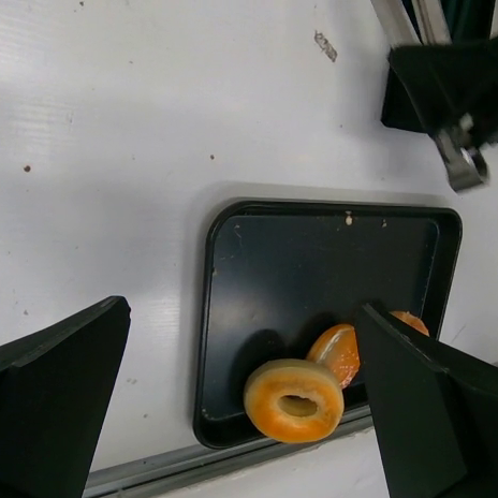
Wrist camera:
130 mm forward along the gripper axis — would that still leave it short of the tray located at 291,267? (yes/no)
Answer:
yes
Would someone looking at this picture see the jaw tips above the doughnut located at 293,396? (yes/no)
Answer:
yes
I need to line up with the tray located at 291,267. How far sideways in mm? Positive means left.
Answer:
-39
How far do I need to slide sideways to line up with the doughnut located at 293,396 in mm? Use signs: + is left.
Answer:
-42
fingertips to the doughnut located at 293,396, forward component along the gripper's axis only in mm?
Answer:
79
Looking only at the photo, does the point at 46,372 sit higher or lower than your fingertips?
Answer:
lower
